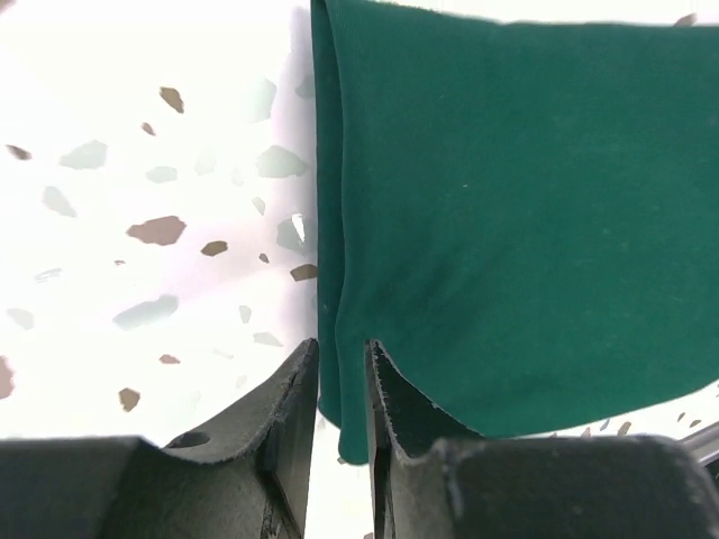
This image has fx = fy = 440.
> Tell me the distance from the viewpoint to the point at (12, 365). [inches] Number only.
6.8
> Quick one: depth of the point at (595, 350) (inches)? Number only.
10.2
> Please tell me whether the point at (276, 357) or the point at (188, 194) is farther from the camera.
point at (276, 357)
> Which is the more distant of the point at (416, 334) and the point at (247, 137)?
point at (416, 334)
